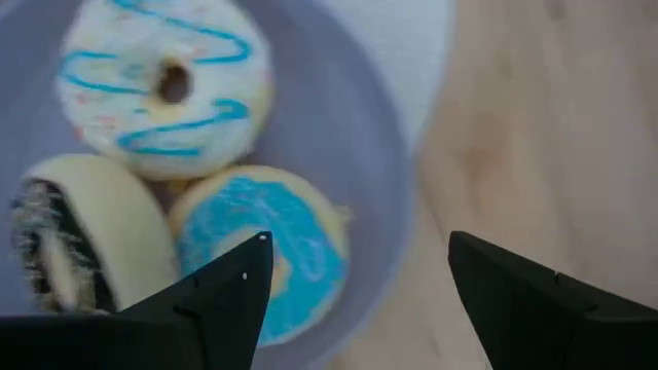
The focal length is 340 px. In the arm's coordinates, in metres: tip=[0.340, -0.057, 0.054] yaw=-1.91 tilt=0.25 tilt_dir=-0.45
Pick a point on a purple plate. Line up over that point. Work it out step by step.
Purple plate: pixel (386, 175)
Going straight down, the gripper lands at: (349, 216)
Error right in the image ~ 0.016 m
Error up in the image ~ 0.020 m
Image right, in the arm's axes = (cos(yaw), sin(yaw)) = (cos(-1.91), sin(-1.91)) = (-0.333, -0.943)
Image up, in the arm's axes = (-sin(yaw), cos(yaw)) = (0.943, -0.333)
Move = error right * image right + error up * image up = 0.016 * (-0.333, -0.943) + 0.020 * (0.943, -0.333) = (0.014, -0.022) m
New position = tip + move = (0.340, -0.057) + (0.014, -0.022) = (0.354, -0.079) m
Length of the move = sqrt(0.014**2 + (-0.022)**2) = 0.026 m
Lined up before moving (within 0.02 m)? 0.026 >= 0.02, so no
